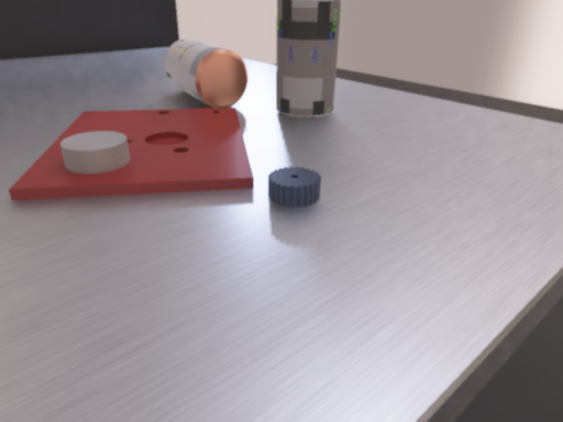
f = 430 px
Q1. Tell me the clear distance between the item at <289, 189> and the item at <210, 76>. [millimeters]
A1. 222

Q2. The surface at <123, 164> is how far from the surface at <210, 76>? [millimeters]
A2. 199

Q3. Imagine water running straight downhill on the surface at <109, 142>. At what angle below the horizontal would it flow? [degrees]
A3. 2

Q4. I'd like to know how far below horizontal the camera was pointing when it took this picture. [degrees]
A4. 28

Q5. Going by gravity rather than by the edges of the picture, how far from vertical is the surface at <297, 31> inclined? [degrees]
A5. 0

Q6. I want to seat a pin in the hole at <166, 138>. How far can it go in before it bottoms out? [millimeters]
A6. 5

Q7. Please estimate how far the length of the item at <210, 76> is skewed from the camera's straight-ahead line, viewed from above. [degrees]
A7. 31

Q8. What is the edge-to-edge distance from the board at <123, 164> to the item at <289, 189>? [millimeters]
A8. 13

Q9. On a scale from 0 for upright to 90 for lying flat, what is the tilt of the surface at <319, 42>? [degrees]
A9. 0

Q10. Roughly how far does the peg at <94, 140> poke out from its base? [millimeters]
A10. 17

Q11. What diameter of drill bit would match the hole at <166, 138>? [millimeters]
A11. 38

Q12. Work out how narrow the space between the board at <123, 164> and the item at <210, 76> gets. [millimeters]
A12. 19

